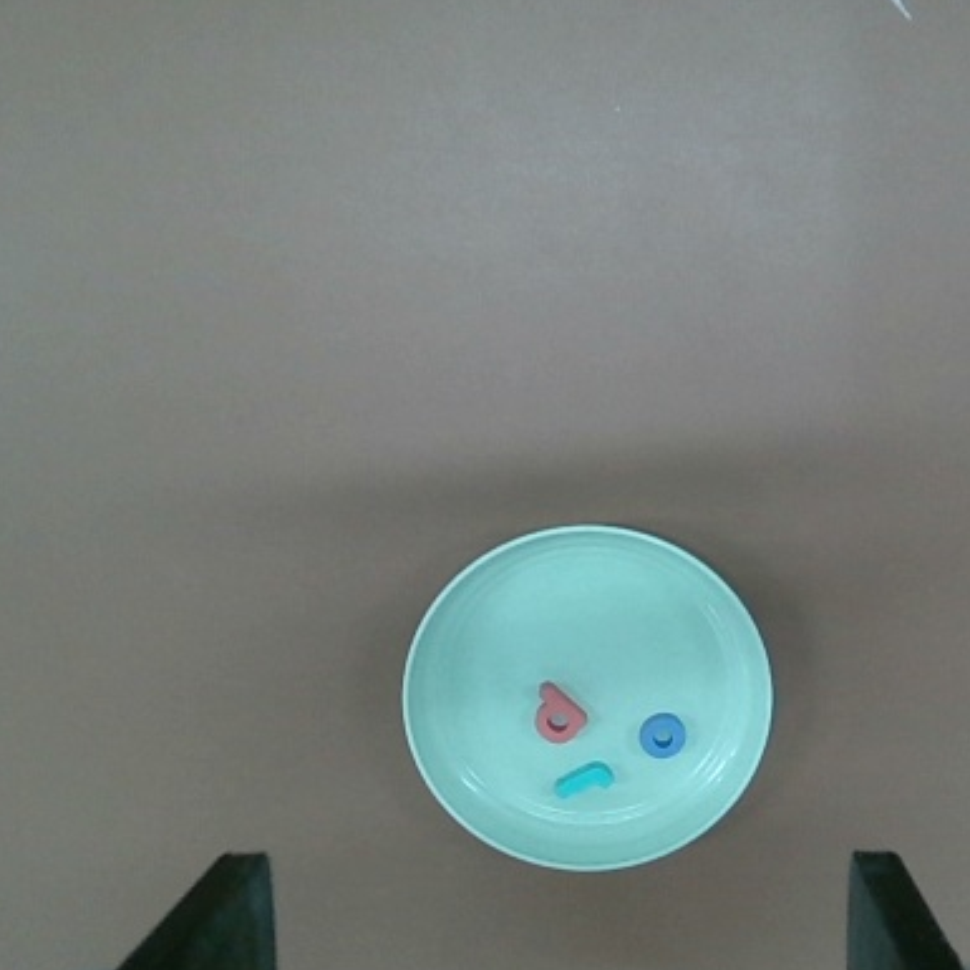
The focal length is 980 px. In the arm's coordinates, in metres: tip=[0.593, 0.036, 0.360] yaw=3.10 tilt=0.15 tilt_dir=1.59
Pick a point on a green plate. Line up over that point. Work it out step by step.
Green plate: at (492, 646)
Where the gripper would land: (599, 461)
Error right in the picture ≈ -0.061 m
Error up in the picture ≈ -0.101 m
Picture right, in the arm's axes = (cos(yaw), sin(yaw)) = (cos(3.10), sin(3.10)) = (-0.999, 0.042)
Picture up, in the arm's axes = (-sin(yaw), cos(yaw)) = (-0.042, -0.999)
Move = error right × picture right + error up × picture up = -0.061 × (-0.999, 0.042) + (-0.101) × (-0.042, -0.999) = (0.065, 0.098) m
Goal = tip + move = (0.593, 0.036) + (0.065, 0.098) = (0.658, 0.134) m
Length of the move = √(0.065² + 0.098²) = 0.118 m
Already lined up (within 0.02 m)? 0.118 ≥ 0.02, so no
